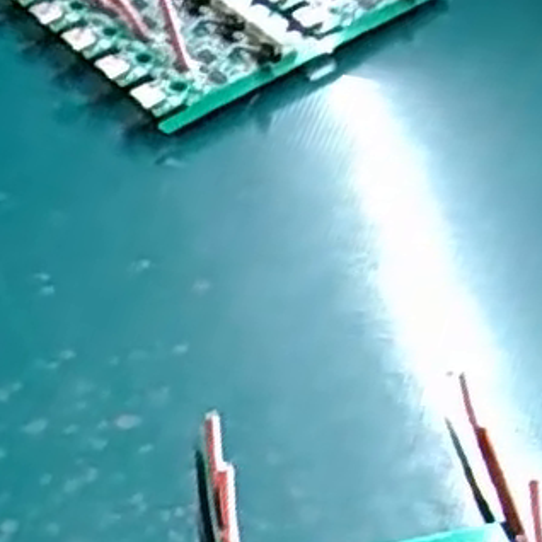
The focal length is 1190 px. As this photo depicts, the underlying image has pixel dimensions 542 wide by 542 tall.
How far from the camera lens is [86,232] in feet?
1.040

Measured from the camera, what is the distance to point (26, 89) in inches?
14.27

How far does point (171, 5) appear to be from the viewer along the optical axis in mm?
365

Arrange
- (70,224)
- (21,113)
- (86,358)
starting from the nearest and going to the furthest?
(86,358), (70,224), (21,113)

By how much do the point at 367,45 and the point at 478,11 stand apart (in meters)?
0.046

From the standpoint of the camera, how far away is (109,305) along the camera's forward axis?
301 mm

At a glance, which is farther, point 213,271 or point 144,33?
point 144,33

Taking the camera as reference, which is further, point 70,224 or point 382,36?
point 382,36

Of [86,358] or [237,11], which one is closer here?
[86,358]

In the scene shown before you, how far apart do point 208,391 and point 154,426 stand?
16 mm

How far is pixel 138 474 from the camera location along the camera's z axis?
0.883 feet

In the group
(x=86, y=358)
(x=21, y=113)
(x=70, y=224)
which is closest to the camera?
(x=86, y=358)

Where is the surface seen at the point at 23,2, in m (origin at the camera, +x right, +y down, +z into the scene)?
(-0.075, -0.081, 0.367)

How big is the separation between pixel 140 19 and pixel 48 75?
32 millimetres

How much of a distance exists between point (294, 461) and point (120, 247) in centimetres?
7.7

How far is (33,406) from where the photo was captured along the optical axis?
28.1 centimetres

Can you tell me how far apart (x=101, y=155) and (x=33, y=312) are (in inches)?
2.33

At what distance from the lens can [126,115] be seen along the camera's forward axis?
344mm

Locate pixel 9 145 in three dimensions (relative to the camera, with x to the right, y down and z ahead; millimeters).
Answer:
(-74, -36, 346)

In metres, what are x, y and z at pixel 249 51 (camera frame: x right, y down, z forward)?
(-0.006, -0.065, 0.354)

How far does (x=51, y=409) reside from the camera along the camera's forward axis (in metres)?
0.279

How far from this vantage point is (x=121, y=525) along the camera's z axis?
0.260m

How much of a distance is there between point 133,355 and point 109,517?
0.045 m
